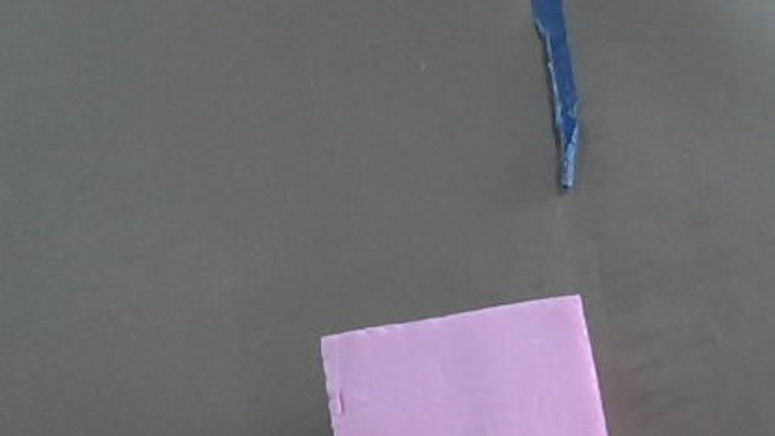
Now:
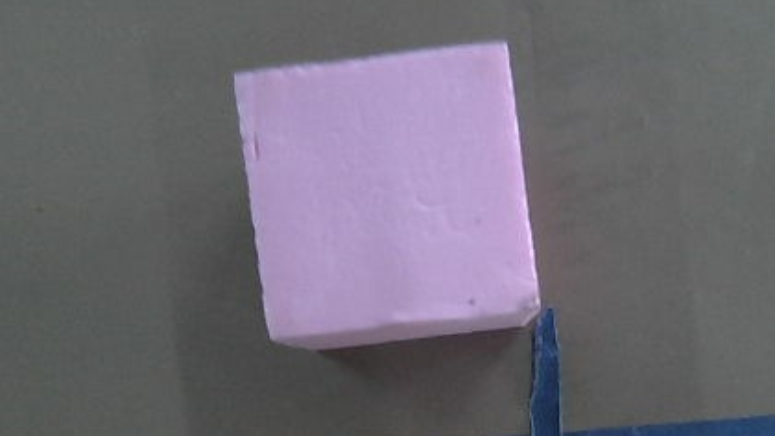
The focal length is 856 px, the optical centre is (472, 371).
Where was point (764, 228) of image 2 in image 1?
out of view
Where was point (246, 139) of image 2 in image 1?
[332, 396]
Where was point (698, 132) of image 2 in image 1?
[772, 343]
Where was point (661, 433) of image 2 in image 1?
out of view
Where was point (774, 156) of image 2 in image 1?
out of view
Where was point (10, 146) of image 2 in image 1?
[109, 390]
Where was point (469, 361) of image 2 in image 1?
out of view
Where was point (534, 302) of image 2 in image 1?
out of view
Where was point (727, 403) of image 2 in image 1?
out of view
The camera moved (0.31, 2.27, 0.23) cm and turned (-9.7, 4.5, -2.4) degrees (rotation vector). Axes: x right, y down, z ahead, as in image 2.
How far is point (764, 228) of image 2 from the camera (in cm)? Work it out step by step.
In image 1: out of view, so can't triangulate
Estimated depth ≈ 25.7 cm
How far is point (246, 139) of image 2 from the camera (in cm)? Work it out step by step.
In image 1: (332, 396)
Lens distortion: small
Corrected for the turn = (332, 396) rotated by (9.7, -4.5, 2.4) degrees = (262, 242)
Disparity in y = 242 − 139 = 103 px
Pixels from centre = 242 − 371 = -129 px
Depth = (focal length × move down − pixels from centre × move ahead) / disparity = (856 × 2.27 − (-129) × 0.23) / 103 = (1943.12 − (-29.67)) / 103 = 1972.79 / 103 = 19.2 cm
